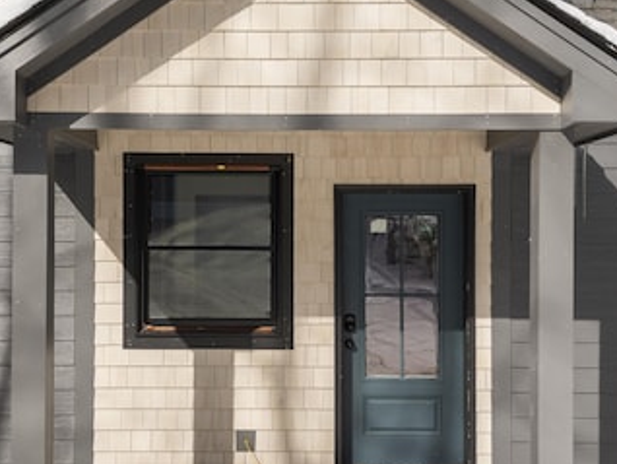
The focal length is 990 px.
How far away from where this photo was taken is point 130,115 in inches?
212

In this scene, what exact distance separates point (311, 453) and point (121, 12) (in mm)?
3584

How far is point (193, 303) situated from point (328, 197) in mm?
1299

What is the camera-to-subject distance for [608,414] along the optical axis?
23.6ft

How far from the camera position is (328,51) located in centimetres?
541

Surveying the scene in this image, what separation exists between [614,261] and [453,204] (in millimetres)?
1245

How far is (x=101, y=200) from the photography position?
7.41 metres

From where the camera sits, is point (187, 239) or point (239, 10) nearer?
point (239, 10)

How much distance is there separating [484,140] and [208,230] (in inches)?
84.8

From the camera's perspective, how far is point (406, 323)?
757cm

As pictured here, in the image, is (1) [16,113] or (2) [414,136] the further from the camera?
(2) [414,136]

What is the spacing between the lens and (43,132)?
5.35m

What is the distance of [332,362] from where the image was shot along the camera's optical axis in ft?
24.2

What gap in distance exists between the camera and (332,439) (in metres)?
7.32

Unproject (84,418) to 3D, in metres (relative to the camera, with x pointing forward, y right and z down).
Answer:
(7.25, -1.65, 1.37)

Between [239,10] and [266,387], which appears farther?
[266,387]

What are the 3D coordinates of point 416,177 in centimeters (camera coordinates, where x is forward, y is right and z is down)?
(747, 81, -41)

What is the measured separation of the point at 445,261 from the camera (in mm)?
7573

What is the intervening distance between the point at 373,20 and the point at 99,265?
10.1 ft

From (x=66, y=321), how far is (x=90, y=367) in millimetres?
386

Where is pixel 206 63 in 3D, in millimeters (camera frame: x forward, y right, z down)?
(5400, -553, -915)
